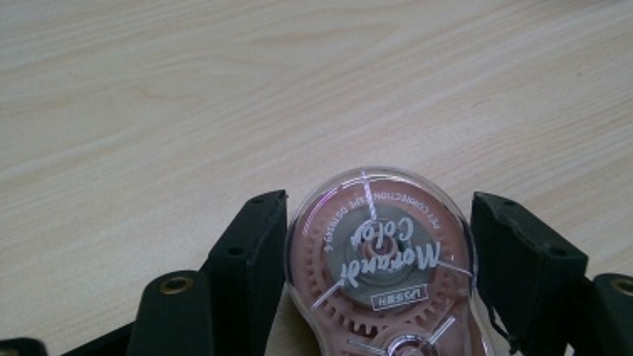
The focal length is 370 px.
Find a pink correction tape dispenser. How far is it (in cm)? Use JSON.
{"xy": [381, 272], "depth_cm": 8.2}
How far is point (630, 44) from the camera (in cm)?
16.6
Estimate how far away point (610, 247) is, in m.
0.12
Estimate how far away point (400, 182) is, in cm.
9.1
